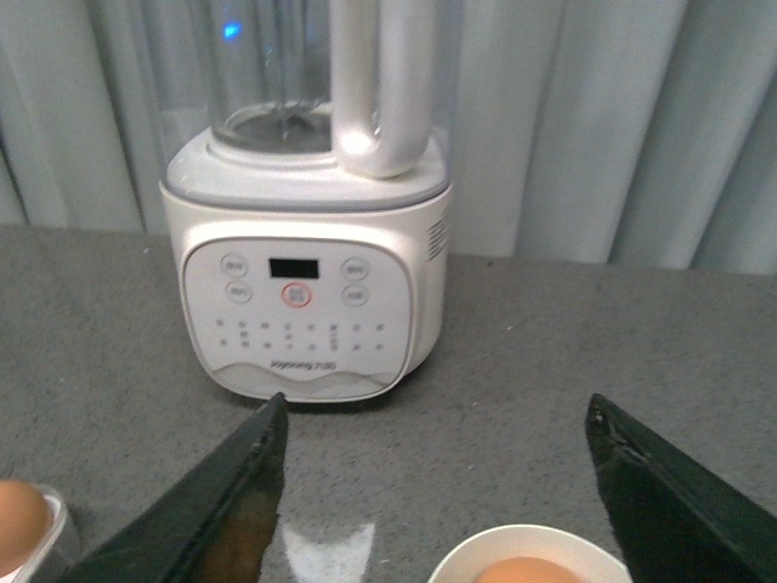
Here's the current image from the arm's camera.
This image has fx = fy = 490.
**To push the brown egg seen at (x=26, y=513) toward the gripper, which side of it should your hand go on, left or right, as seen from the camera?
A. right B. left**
B

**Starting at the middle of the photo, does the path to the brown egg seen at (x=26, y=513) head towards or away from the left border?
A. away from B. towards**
B

